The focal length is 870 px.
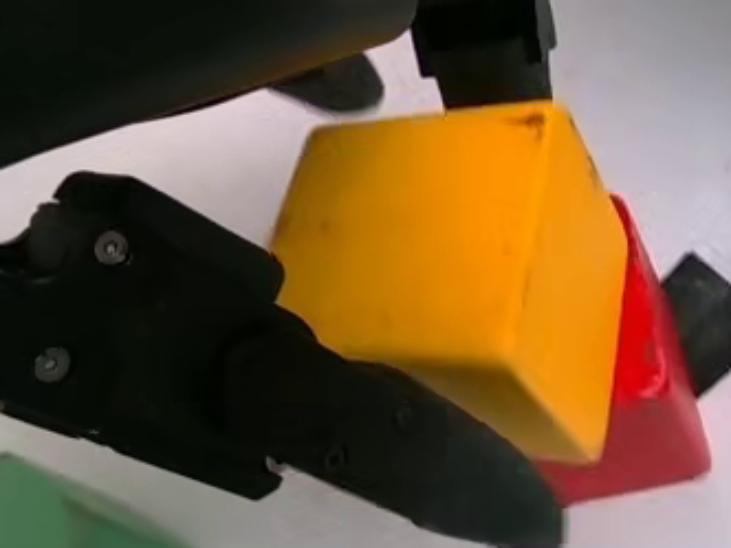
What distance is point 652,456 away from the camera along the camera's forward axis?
191 millimetres

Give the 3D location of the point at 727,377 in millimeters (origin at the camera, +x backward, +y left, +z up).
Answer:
(-211, -87, -24)

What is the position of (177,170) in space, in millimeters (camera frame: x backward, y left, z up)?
(-324, 71, 39)

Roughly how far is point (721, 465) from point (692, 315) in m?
0.038

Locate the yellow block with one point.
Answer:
[452,258]

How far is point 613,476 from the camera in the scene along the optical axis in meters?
0.201

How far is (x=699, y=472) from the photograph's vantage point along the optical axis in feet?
0.658

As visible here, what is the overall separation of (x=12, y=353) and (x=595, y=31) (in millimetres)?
236

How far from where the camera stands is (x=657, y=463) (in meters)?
0.195

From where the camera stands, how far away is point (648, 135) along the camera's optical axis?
249 millimetres

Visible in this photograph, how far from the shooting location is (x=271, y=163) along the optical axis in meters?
0.303

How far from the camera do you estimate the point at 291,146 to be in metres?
0.301

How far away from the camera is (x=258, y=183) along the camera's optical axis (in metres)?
0.301
